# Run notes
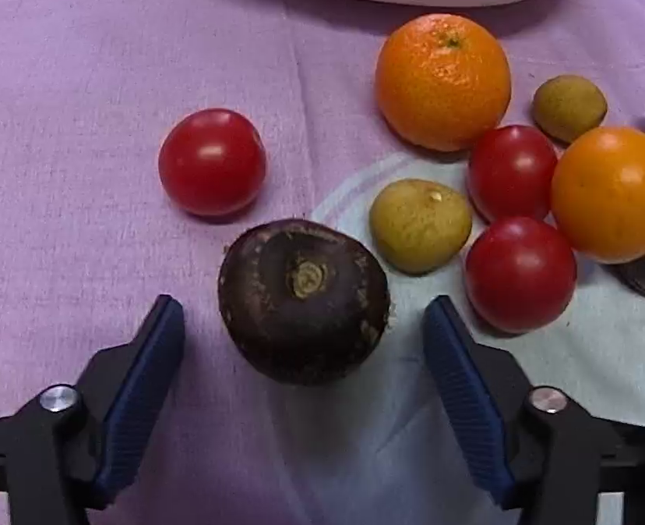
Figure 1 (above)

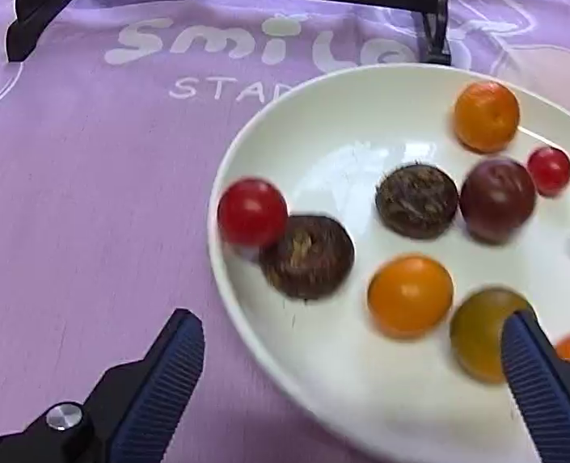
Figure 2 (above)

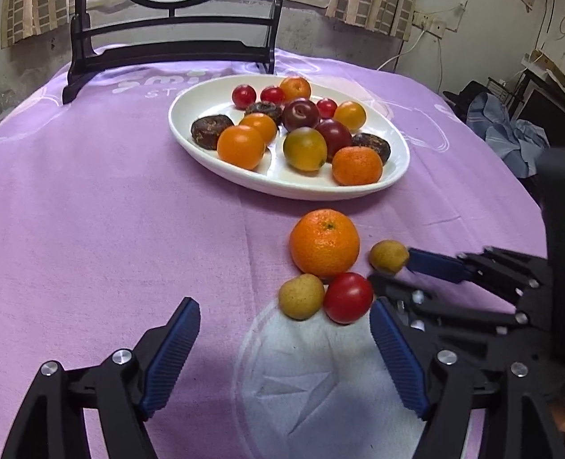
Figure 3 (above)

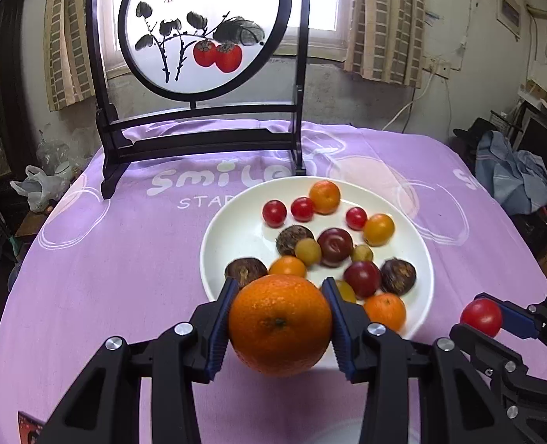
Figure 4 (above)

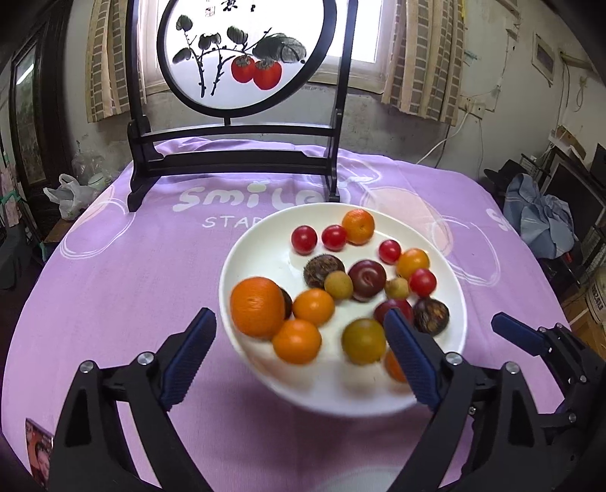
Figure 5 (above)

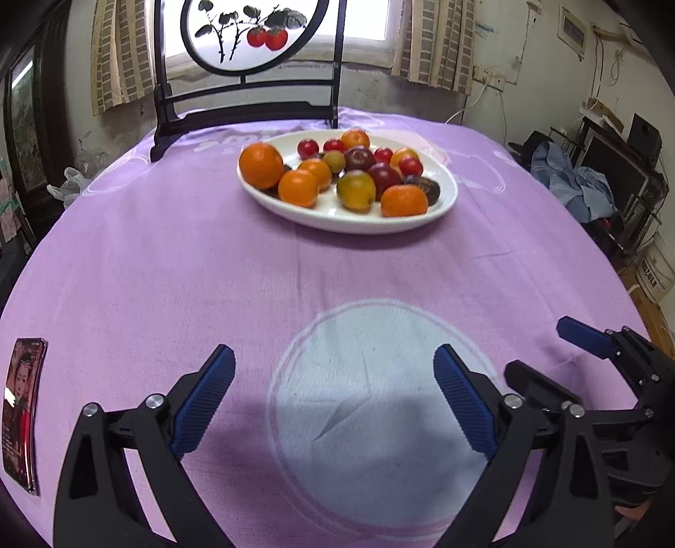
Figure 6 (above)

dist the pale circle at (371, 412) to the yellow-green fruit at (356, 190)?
18.8 centimeters
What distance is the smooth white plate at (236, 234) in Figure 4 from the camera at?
28.2 centimeters
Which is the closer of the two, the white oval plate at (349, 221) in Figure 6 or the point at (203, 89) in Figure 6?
the white oval plate at (349, 221) in Figure 6
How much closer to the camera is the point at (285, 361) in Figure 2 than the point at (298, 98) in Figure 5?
61.6 centimeters
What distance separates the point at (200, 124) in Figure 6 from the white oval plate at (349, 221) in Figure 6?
43.0 centimeters
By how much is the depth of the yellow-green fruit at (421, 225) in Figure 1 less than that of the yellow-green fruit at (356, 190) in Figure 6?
11.2 centimeters
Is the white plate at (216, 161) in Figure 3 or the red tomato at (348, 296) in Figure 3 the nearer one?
the red tomato
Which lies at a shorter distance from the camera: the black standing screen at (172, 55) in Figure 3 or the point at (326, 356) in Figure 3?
the point at (326, 356) in Figure 3
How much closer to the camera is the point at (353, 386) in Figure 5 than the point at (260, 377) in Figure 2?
4.0 centimeters
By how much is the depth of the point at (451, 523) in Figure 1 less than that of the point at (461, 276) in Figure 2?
12.9 centimeters
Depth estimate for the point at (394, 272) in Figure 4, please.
22.2 centimeters
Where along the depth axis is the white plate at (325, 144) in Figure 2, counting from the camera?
28.1 centimeters
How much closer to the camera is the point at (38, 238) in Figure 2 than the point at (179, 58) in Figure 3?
13.1 centimeters
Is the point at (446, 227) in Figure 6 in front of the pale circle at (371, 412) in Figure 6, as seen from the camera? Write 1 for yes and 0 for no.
0
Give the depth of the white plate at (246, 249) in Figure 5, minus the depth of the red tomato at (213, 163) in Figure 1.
12.3 centimeters
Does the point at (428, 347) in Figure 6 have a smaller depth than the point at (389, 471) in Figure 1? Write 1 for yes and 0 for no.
0
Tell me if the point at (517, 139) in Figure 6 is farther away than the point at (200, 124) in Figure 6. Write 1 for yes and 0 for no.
1
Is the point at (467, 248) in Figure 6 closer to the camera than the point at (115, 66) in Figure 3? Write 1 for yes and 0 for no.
1
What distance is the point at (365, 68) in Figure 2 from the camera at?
29.7 centimeters
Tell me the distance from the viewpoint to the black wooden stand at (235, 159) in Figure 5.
36.1 centimeters
